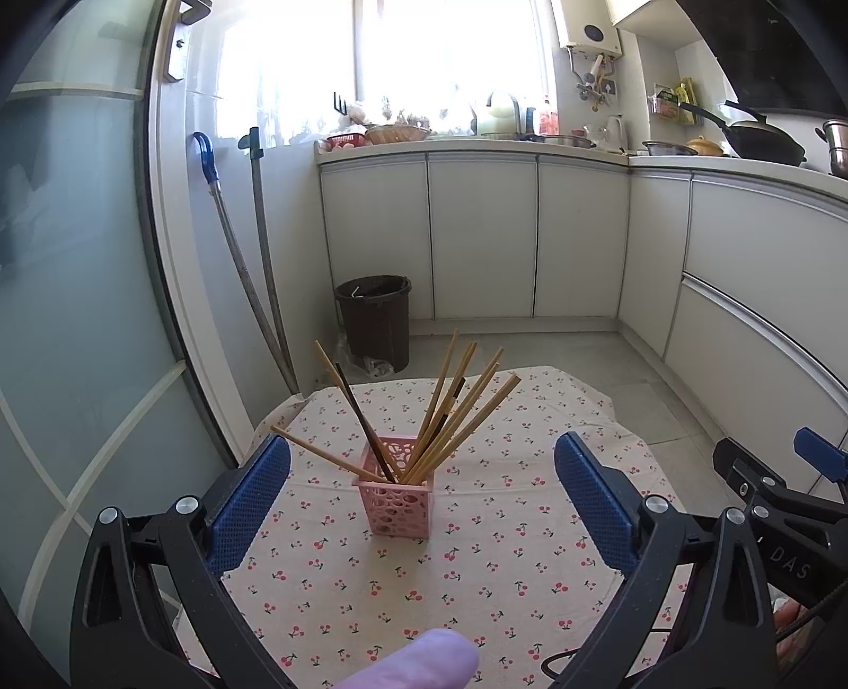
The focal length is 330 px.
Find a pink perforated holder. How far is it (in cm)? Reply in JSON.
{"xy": [396, 498], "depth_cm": 29.6}
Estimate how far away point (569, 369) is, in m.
1.093
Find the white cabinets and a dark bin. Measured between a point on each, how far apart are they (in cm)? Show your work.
White cabinets: pixel (477, 239), depth ≈ 115.8 cm
Dark bin: pixel (376, 318), depth ≈ 101.5 cm
Difference in the image plane ≈ 46.2 cm
Depth difference = 115.8 - 101.5 = 14.3 cm
Straight-line distance = √(difference in the image plane² + depth difference²) = √(46.2² + 14.3²) = 48.4 cm
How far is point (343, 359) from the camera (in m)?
1.077
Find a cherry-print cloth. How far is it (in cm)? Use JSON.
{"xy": [477, 556], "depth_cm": 30.2}
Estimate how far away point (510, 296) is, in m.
1.260
